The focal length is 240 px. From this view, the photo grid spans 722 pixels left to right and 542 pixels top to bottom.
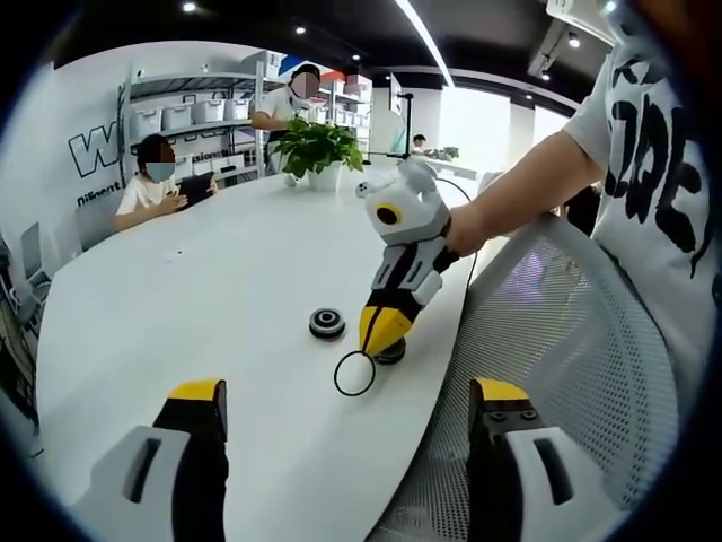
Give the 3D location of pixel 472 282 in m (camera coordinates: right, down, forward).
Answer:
(0.212, 0.016, 0.404)

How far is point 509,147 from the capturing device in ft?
12.630

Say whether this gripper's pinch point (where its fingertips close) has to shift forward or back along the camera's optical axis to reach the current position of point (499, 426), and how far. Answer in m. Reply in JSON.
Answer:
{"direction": "back", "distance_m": 0.052}

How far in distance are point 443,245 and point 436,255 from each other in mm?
14

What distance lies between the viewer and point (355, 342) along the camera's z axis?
280 millimetres

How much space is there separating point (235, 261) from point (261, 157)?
7.804 ft

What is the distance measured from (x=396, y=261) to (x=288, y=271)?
22.2cm

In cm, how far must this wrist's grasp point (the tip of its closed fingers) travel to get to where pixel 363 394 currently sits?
12.3

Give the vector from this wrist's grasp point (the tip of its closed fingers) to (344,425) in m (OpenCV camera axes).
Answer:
(-0.015, 0.082, 0.075)

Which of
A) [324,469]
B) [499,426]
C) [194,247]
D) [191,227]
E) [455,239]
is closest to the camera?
[499,426]

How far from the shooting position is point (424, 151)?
13.488 feet

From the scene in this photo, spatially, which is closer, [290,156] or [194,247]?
[194,247]

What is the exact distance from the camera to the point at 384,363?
25.1 centimetres

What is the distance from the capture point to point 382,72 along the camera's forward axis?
4017 mm

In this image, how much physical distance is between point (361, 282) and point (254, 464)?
30.3 centimetres

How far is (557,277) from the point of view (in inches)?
7.95

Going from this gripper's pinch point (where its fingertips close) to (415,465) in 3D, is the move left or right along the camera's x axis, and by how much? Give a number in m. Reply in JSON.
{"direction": "right", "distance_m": 0.050}

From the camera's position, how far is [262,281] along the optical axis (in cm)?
38.0

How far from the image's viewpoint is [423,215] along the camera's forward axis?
21.8cm

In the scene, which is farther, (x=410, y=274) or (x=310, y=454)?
(x=410, y=274)

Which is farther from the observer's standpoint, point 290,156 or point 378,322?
point 290,156

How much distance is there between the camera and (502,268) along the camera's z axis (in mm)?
338

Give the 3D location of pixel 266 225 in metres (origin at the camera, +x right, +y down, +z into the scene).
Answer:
(-0.242, -0.131, 0.602)

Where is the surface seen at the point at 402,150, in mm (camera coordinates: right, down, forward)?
(427, -1165, 2020)

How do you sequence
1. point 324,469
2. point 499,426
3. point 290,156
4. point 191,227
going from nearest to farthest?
point 499,426 → point 324,469 → point 191,227 → point 290,156

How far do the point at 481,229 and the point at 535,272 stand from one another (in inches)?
3.86

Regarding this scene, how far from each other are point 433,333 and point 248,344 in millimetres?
236
